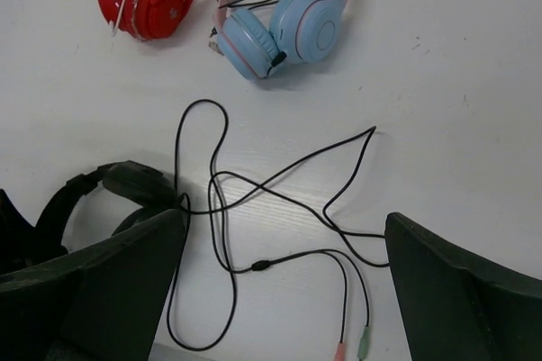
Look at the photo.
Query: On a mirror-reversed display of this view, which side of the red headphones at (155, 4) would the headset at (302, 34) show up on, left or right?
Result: left
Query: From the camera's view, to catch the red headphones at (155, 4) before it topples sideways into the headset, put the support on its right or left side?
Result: right
